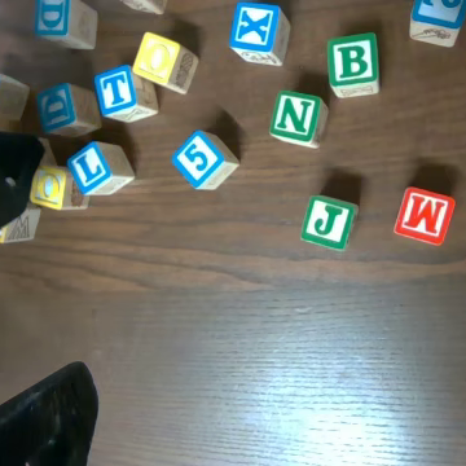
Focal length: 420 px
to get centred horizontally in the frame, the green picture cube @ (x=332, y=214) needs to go left.
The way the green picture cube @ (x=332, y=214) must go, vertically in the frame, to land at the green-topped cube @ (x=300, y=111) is up.
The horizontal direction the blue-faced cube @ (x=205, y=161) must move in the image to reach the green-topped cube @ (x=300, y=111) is right.
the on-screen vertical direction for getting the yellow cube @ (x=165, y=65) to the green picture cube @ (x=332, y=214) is down
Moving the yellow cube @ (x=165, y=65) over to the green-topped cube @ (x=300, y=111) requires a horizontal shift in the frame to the right.
